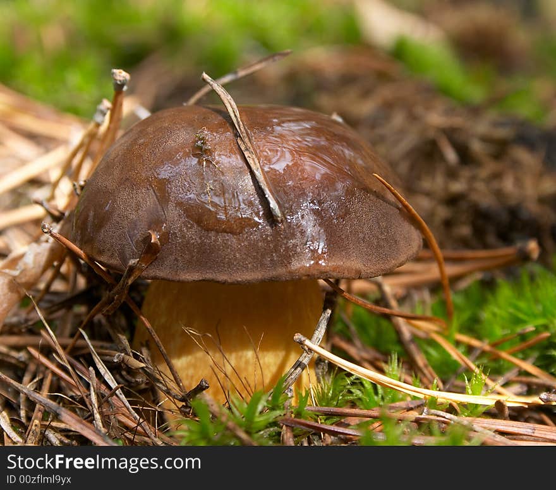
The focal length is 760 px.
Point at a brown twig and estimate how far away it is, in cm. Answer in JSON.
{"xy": [127, 299], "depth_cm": 16.8}
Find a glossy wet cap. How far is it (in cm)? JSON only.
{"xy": [231, 204], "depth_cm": 14.9}
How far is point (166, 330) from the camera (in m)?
0.175
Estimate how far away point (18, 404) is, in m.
0.169
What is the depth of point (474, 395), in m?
0.168
